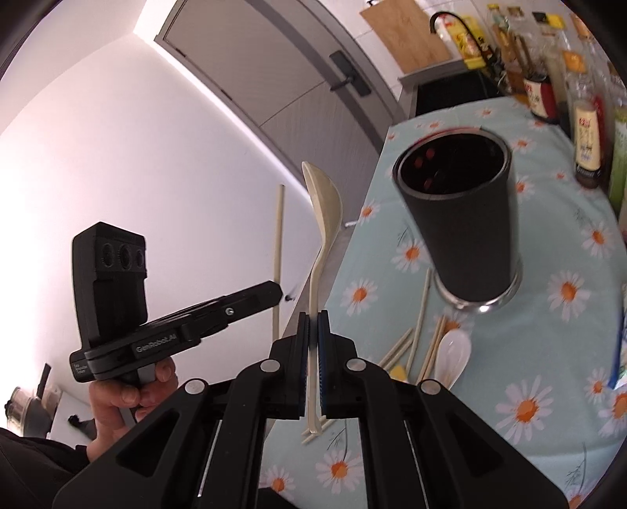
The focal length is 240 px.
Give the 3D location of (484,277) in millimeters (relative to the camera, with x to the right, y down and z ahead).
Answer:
(159, 16, 179)

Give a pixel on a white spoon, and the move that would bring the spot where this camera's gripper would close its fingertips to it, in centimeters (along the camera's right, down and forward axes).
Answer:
(453, 354), offset (13.9, 5.6, 6.5)

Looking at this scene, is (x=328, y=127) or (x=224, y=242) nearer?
(x=328, y=127)

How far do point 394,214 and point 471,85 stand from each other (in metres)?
0.838

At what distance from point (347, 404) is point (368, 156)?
1457 mm

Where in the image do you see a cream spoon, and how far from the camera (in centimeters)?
(323, 219), 11.6 centimeters

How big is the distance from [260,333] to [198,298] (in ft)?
1.574

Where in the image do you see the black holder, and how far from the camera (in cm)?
(456, 219), 14.3 cm

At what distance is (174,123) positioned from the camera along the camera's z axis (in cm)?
110.6

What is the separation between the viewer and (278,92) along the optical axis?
1.122m

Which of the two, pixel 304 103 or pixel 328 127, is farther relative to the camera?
pixel 328 127

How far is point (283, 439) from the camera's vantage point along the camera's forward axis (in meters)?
0.261

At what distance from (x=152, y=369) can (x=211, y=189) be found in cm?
136.2

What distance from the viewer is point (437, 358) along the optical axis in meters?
0.206

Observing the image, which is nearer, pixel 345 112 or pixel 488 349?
pixel 488 349

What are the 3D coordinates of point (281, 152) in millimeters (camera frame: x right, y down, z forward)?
(-201, -739, 1522)

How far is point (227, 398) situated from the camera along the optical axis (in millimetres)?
64

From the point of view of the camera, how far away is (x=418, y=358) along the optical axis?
0.233 meters

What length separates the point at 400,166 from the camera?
0.188 meters

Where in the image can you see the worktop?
(548, 352)

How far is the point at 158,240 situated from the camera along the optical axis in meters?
1.105
